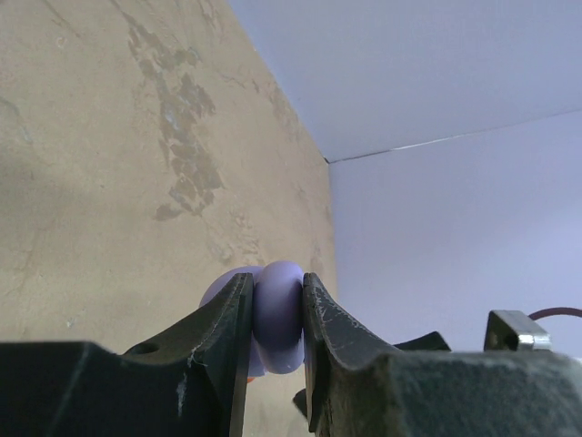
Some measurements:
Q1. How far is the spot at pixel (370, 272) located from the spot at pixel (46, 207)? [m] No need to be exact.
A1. about 0.70 meters

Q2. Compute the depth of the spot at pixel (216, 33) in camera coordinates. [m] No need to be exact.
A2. about 0.43 meters

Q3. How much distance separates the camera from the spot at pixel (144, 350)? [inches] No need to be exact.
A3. about 3 inches

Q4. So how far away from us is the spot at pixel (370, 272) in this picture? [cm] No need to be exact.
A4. about 81 centimeters

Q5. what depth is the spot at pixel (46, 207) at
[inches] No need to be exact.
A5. about 8 inches

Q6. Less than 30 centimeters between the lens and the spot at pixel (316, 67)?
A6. nope

